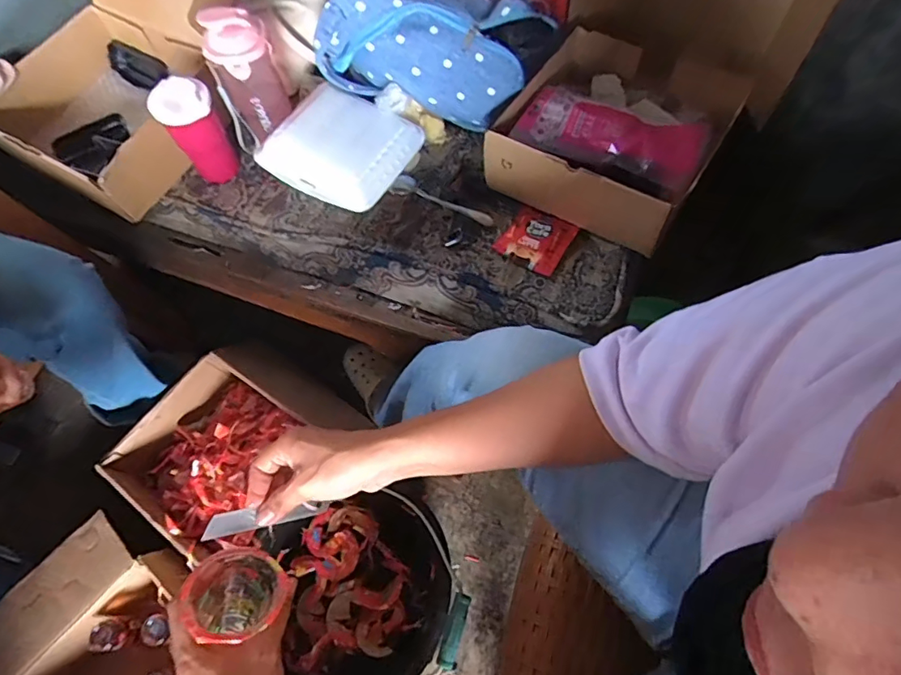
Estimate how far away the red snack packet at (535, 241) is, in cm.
69.2
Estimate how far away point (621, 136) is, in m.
0.666
